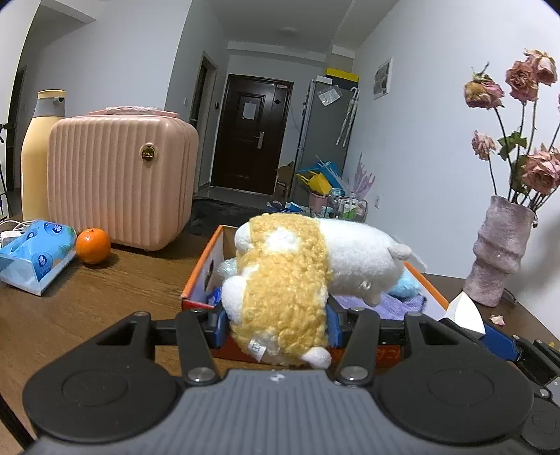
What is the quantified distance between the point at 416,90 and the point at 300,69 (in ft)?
11.231

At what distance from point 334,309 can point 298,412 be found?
0.071m

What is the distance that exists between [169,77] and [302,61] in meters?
2.754

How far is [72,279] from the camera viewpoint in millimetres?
303

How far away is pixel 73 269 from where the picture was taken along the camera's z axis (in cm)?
32.5

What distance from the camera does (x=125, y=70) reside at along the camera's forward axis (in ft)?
6.818

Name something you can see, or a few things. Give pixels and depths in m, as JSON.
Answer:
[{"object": "orange box", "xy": [203, 266], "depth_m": 0.303}, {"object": "pink suitcase", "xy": [121, 179], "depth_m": 0.375}, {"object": "plush toy", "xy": [291, 277], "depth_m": 0.127}, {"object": "wooden table", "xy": [70, 315], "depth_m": 0.239}]

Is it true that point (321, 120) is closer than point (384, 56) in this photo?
No

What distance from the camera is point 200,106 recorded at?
358.6 centimetres

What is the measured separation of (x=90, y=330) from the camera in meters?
0.232

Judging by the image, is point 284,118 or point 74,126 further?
point 284,118

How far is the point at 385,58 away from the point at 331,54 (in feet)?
5.362

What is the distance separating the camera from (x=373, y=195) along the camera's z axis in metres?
1.910

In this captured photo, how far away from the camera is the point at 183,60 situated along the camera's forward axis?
2.312 m

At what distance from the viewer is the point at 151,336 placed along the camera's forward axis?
8.5cm

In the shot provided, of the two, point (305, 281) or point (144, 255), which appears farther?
point (144, 255)

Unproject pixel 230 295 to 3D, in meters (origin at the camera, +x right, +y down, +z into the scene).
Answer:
(-0.023, 0.029, 0.119)

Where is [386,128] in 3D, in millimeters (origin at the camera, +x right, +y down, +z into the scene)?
(829, -804, 1775)
